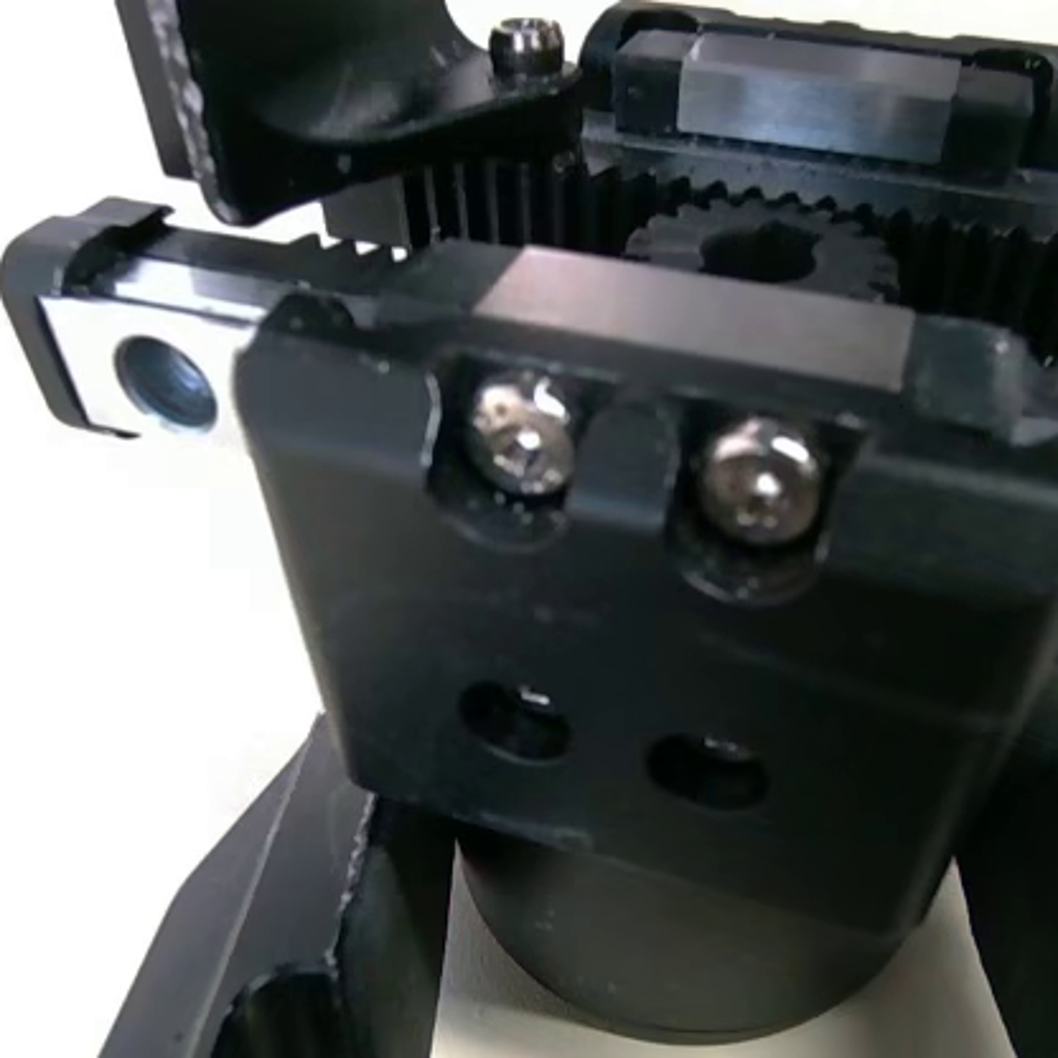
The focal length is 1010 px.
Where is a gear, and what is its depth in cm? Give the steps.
Location: (736, 240)
Edge pixels: (648, 221), (894, 262)
Size in the image = sqrt((894 - 648)**2 + (262 - 221)**2) = 249 px
True size ~ 1.4 cm
Distance = focal length * true size / size in the image = 1010 * 1.4 / 249 = 5.7 cm
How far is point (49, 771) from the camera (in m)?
0.103
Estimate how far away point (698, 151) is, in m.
0.070
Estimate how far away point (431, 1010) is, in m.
0.074
